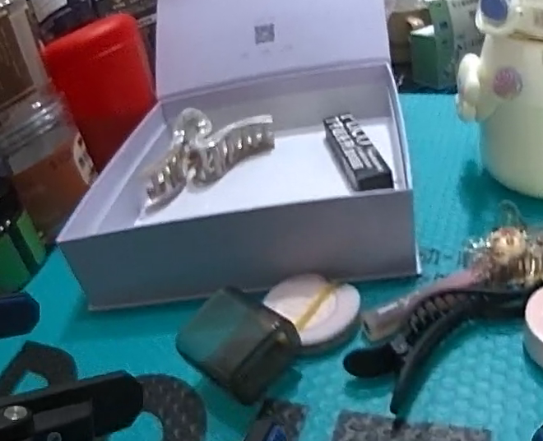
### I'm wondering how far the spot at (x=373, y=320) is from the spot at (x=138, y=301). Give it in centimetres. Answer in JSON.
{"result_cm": 15.7}

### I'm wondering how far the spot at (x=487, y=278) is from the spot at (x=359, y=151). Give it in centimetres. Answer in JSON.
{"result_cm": 15.8}

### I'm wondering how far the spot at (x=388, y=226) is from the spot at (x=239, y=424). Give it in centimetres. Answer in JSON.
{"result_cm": 12.9}

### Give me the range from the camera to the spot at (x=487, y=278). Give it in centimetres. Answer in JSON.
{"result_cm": 24.2}

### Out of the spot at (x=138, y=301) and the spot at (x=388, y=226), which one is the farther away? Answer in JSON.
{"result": "spot at (x=138, y=301)"}

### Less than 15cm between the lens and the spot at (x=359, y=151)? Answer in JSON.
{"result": false}

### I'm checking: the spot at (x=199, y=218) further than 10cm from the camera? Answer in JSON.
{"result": true}

